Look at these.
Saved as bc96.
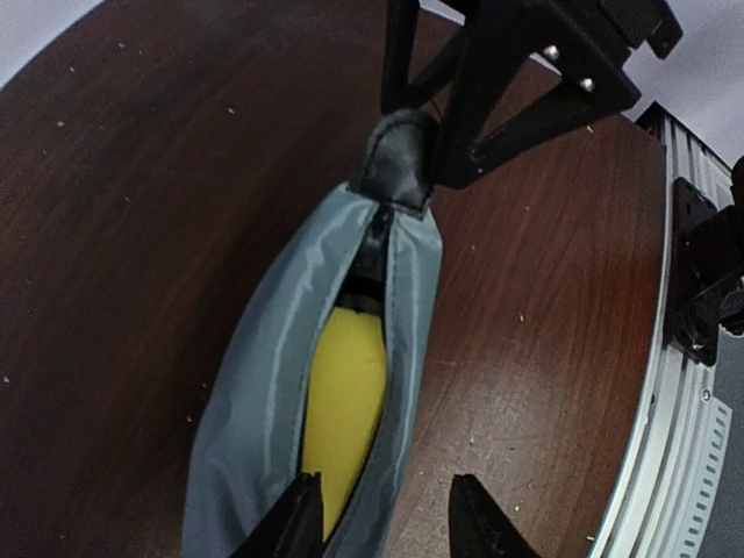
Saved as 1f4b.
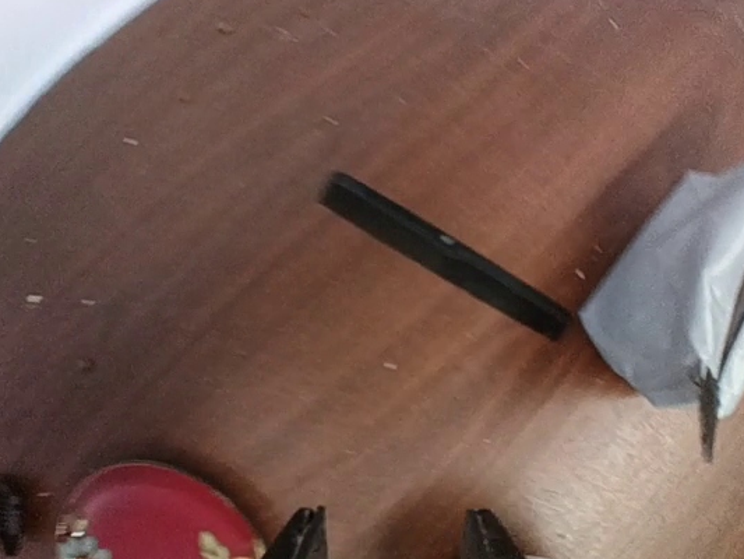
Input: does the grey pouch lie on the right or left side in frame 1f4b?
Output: right
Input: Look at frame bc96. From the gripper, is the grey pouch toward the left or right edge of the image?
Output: left
